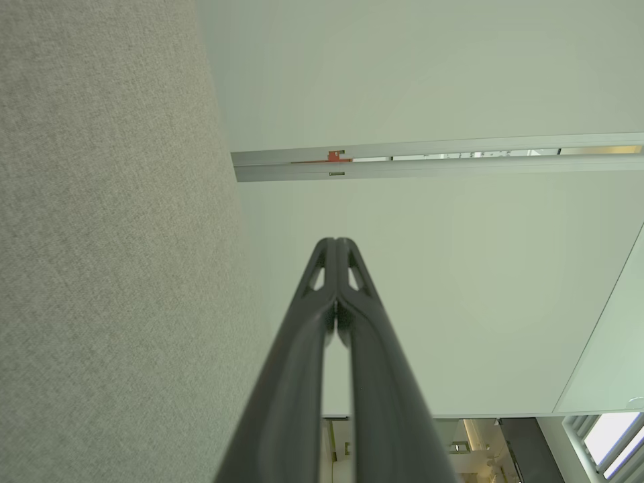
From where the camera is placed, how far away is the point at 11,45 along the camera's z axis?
13.7 cm

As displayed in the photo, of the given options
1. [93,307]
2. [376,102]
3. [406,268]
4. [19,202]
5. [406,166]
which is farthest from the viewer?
[406,268]

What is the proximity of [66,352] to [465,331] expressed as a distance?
1.002 metres

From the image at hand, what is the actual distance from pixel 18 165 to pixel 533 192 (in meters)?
0.868

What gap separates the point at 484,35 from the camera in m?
0.584

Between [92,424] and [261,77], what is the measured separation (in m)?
0.633

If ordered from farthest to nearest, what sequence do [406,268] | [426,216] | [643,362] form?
[643,362]
[406,268]
[426,216]

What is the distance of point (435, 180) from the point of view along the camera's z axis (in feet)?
2.427

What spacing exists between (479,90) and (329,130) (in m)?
0.310

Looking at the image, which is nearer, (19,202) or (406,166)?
(19,202)

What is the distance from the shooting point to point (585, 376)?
1.053 m

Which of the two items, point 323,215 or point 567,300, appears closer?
point 323,215

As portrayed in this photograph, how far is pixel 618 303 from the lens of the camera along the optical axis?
35.17 inches

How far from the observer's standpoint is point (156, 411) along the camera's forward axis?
0.791 feet

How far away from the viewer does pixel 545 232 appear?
0.790 m

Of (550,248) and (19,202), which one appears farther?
(550,248)

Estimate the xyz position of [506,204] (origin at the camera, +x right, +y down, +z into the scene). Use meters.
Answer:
(0.435, -0.088, 0.761)

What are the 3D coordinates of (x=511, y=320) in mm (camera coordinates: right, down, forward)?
(550, 227, 942)

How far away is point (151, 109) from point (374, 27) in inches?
20.16

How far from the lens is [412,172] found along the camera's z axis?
73.4 centimetres

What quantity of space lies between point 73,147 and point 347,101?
576 mm

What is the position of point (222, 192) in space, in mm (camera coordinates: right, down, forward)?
(-113, -57, 375)

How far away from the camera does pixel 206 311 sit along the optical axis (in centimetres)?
32.0
